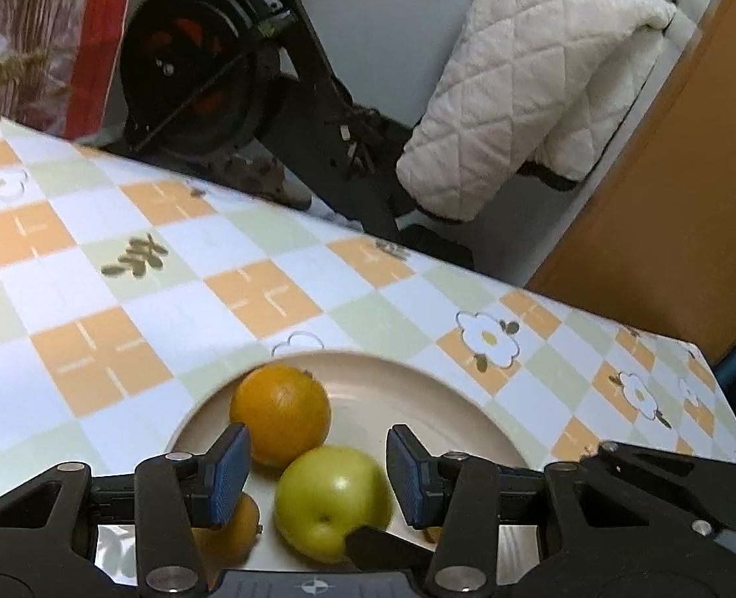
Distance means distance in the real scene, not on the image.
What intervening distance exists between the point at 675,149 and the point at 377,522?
0.583 metres

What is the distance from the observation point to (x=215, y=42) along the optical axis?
942 millimetres

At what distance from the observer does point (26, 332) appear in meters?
0.202

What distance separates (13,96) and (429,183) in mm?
715

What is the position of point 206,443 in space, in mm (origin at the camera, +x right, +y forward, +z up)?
(-66, 189, -60)

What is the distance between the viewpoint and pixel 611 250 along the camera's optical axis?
1.999 ft

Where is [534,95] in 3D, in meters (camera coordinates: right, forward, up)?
(0.248, 0.643, 0.295)

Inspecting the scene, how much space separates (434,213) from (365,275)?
48.0 centimetres

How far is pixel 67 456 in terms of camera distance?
0.563ft

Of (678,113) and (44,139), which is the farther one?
(678,113)

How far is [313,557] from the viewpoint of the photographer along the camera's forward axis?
168 mm

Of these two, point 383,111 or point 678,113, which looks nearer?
point 678,113

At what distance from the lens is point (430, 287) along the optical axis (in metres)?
0.383

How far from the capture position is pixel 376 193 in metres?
1.025

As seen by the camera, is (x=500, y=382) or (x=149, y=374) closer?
(x=149, y=374)

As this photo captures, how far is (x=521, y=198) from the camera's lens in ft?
3.474

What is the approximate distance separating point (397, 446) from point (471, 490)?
4.4 centimetres

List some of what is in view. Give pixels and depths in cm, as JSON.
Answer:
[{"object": "apple", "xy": [332, 505], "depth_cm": 16.2}, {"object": "plate", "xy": [458, 400], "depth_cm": 26.1}]
